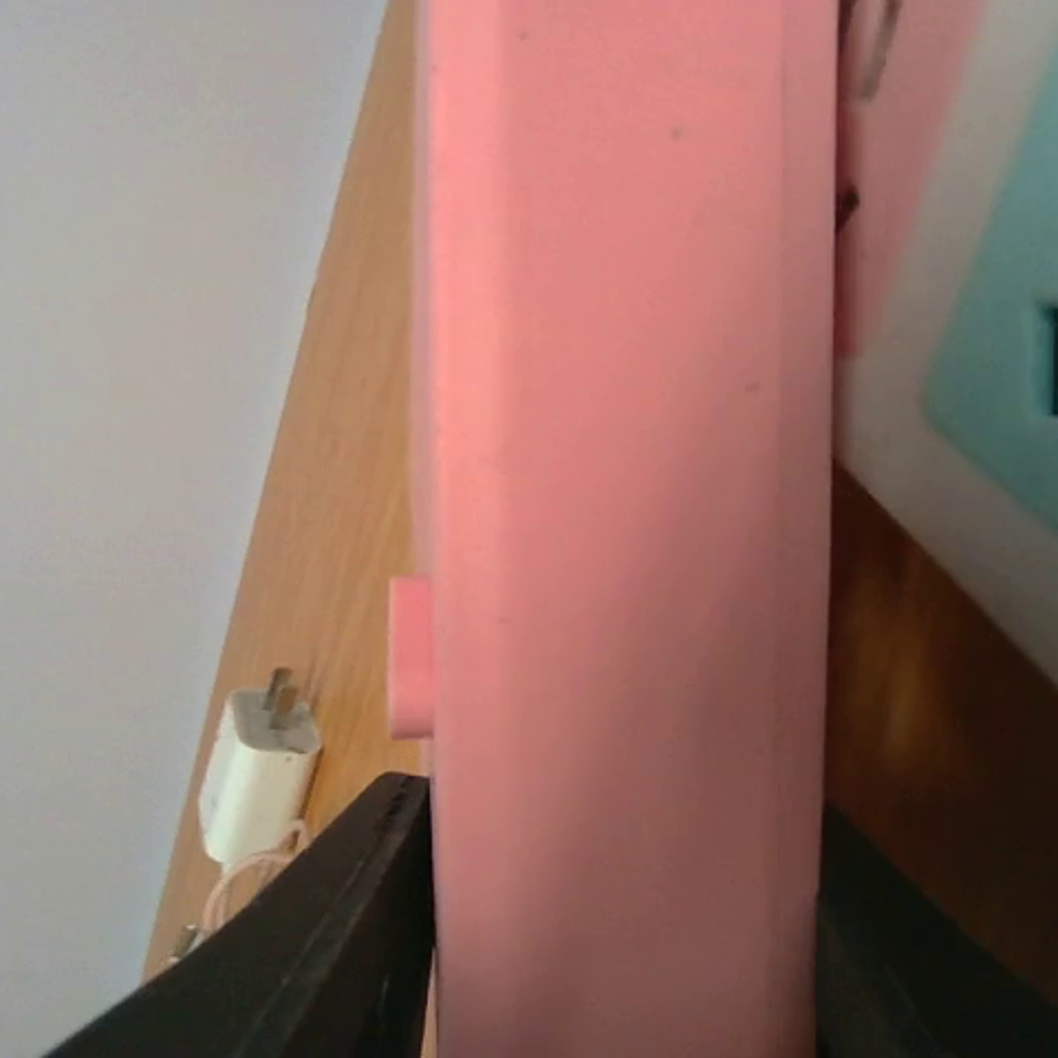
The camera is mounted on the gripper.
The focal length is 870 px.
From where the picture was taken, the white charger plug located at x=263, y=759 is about 27.0 cm away.
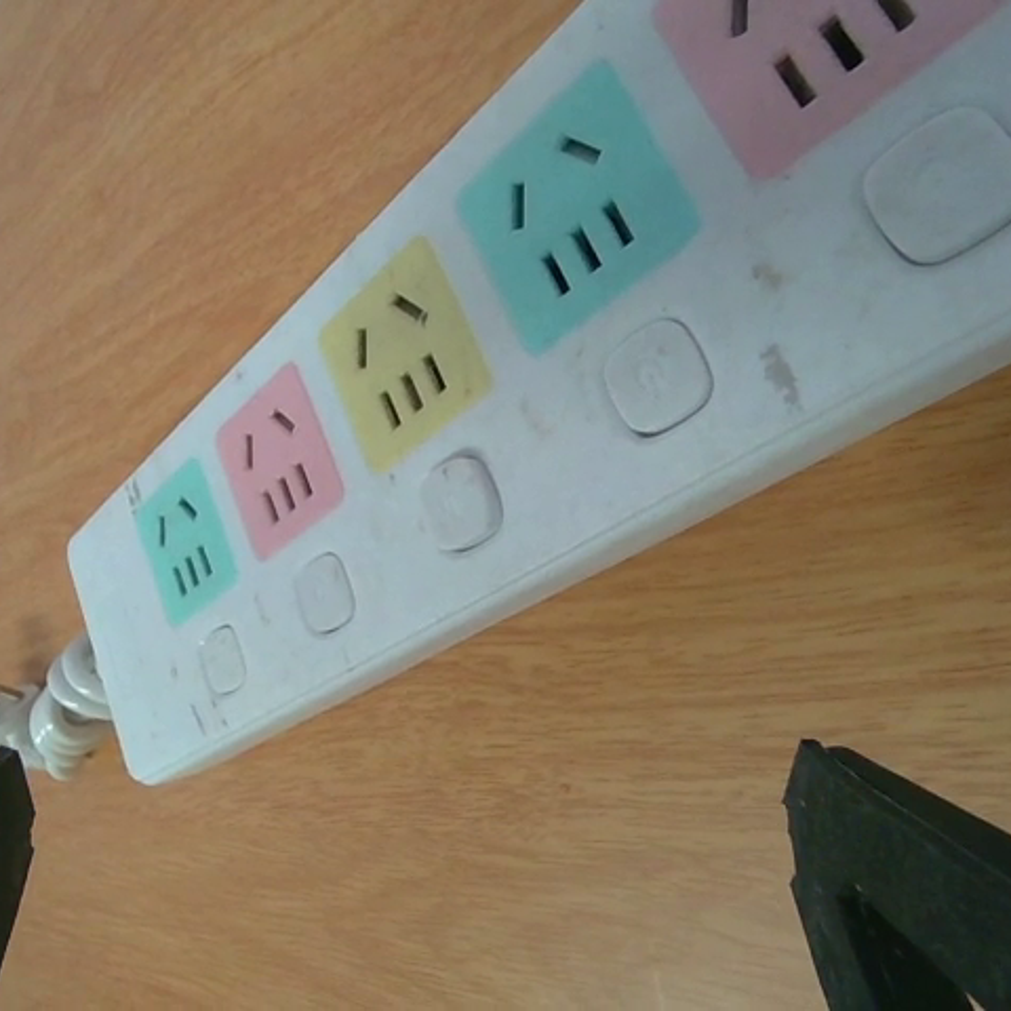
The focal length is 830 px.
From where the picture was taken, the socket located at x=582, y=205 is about 12.9 cm away.
